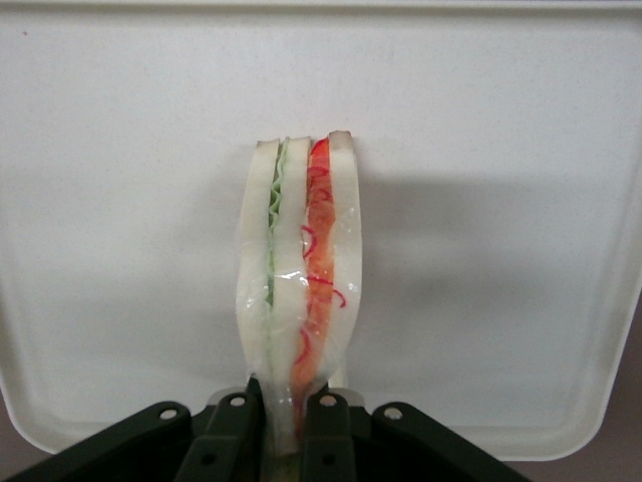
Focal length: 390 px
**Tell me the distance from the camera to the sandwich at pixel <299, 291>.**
5.6 inches

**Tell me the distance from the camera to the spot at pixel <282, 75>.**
7.6 inches

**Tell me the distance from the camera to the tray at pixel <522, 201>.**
8.4 inches

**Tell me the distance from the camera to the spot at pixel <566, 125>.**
7.8 inches

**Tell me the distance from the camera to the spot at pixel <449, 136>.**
7.9 inches

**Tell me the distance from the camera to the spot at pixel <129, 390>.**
10.0 inches

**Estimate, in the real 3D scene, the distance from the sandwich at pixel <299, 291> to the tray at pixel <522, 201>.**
5.6 inches

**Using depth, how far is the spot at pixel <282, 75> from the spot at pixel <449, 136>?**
3.6 inches

